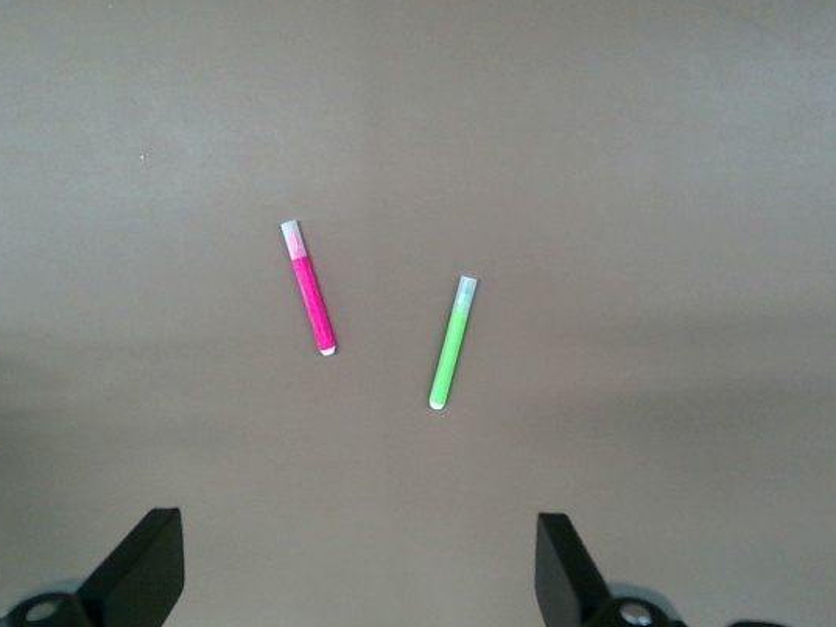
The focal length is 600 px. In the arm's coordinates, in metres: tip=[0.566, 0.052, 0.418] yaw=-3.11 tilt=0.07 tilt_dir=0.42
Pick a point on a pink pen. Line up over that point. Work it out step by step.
Pink pen: at (309, 288)
Spot straight below the gripper: (419, 308)
Offset right in the image ~ -0.104 m
Offset up in the image ~ 0.021 m
Image right, in the arm's axes = (cos(yaw), sin(yaw)) = (cos(-3.11), sin(-3.11)) = (-1.000, -0.032)
Image up, in the arm's axes = (-sin(yaw), cos(yaw)) = (0.032, -1.000)
Move = offset right * image right + offset up * image up = -0.104 * (-1.000, -0.032) + 0.021 * (0.032, -1.000) = (0.105, -0.018) m
Goal = tip + move = (0.566, 0.052) + (0.105, -0.018) = (0.671, 0.034) m
Length of the move = sqrt(0.105**2 + (-0.018)**2) = 0.107 m
Already lined up (within 0.02 m)? 0.107 >= 0.02, so no
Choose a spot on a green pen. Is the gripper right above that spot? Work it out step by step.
Green pen: at (450, 344)
Spot straight below the gripper: (419, 308)
Offset right in the image ~ 0.029 m
Offset up in the image ~ -0.034 m
Image right, in the arm's axes = (cos(yaw), sin(yaw)) = (cos(-3.11), sin(-3.11)) = (-1.000, -0.032)
Image up, in the arm's axes = (-sin(yaw), cos(yaw)) = (0.032, -1.000)
Move = offset right * image right + offset up * image up = 0.029 * (-1.000, -0.032) + (-0.034) * (0.032, -1.000) = (-0.030, 0.033) m
Goal = tip + move = (0.566, 0.052) + (-0.030, 0.033) = (0.536, 0.085) m
Length of the move = sqrt((-0.030)**2 + 0.033**2) = 0.045 m
Lined up (within 0.02 m)? 0.045 >= 0.02, so no
